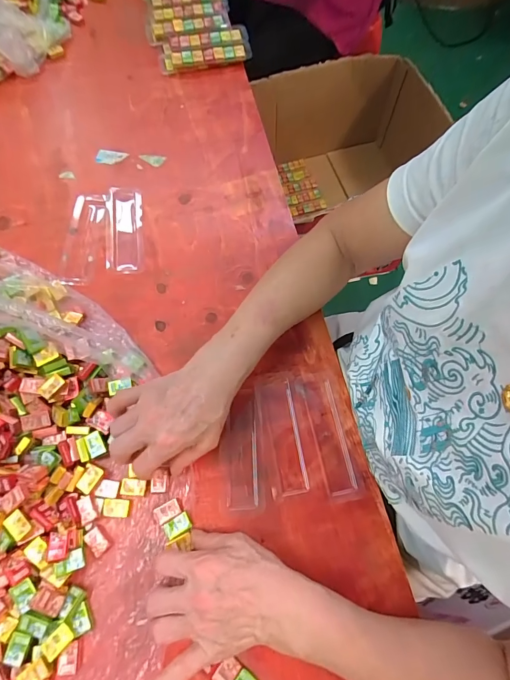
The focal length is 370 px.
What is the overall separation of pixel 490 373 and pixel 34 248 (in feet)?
1.736

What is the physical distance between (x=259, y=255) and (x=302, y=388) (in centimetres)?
19.1

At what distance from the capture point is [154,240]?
1.665ft

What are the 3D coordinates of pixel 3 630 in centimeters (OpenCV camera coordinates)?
(-22.4, 25.9, 33.7)

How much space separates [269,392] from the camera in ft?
1.422

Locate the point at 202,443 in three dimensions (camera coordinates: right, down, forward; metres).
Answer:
(-0.051, 0.101, 0.362)

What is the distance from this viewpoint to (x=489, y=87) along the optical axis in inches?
66.42

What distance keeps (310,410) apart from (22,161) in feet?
1.776

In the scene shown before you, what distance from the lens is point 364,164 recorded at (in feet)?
3.720

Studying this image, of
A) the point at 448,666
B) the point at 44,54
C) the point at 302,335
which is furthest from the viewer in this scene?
the point at 44,54

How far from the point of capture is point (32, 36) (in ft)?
1.979

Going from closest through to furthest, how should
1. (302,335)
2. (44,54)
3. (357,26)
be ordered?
(302,335) < (44,54) < (357,26)

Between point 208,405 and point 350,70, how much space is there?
97.8 cm

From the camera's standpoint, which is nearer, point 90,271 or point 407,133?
point 90,271

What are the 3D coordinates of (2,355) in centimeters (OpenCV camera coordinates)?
(-27.3, 1.8, 41.1)

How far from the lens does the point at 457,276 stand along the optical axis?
0.263 meters

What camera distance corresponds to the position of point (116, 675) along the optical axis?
33.8 centimetres

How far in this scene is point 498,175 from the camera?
235mm

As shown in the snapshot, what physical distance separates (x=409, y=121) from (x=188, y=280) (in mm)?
950

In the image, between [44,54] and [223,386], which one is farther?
[44,54]

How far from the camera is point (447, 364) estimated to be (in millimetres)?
273

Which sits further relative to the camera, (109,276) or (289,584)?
(109,276)

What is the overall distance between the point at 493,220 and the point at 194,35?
0.636 metres
